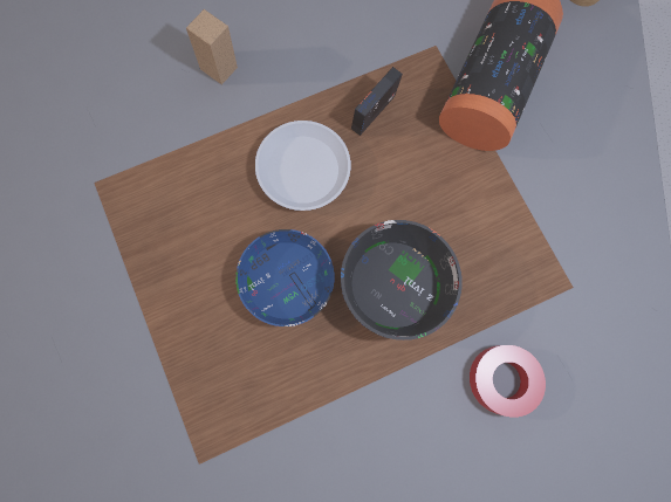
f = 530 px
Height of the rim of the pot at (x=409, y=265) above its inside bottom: 36 mm
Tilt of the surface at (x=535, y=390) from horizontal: 0 deg
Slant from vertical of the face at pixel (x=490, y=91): 83 deg
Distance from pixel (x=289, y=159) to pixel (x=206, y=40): 134 mm
